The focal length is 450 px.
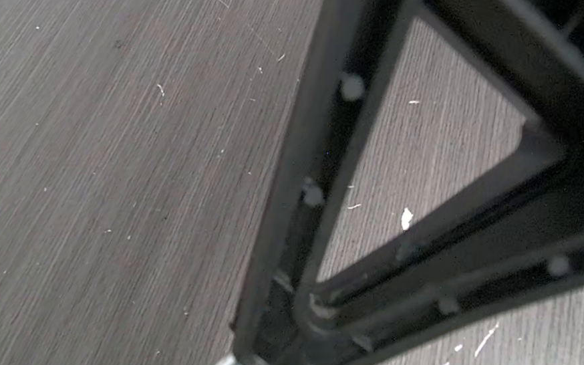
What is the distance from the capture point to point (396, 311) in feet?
0.227

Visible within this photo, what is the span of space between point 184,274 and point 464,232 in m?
0.203

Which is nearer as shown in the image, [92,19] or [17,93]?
[17,93]

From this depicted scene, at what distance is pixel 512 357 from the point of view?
0.223 meters

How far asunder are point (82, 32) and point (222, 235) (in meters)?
0.216

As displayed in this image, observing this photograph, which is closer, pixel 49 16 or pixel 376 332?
pixel 376 332

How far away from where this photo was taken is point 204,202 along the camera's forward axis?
277mm

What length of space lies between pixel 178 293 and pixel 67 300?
66 mm

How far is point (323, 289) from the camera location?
8.1 centimetres

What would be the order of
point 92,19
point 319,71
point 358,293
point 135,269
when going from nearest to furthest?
1. point 319,71
2. point 358,293
3. point 135,269
4. point 92,19

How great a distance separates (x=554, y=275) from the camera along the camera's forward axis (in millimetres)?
63

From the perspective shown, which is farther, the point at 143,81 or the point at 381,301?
the point at 143,81

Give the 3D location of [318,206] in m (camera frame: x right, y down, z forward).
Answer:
(0.004, 0.003, 0.065)

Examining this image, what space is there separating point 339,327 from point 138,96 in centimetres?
29.2

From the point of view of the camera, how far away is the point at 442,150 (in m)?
0.286

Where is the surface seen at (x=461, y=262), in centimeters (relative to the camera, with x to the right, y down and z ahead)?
(2.5, 1.2, 6.9)

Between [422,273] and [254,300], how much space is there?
0.027m

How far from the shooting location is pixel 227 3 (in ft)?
1.215

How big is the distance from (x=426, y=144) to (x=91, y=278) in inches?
8.60

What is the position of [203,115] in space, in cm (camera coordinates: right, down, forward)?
(-6.2, -4.2, 31.4)

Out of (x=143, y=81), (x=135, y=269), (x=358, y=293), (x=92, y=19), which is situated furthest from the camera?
(x=92, y=19)

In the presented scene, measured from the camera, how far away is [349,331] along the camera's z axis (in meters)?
0.072

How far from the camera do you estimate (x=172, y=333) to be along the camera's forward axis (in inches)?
9.28
